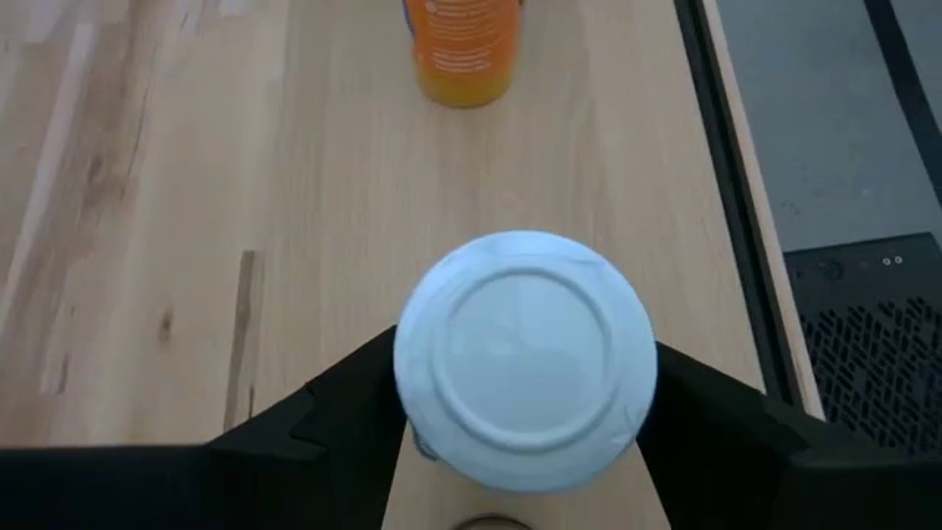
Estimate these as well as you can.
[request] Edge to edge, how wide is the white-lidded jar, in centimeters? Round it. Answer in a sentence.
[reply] The span of the white-lidded jar from edge to edge is 4 cm.
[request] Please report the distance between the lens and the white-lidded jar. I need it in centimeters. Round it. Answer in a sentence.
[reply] The z-distance from the camera to the white-lidded jar is 8 cm.
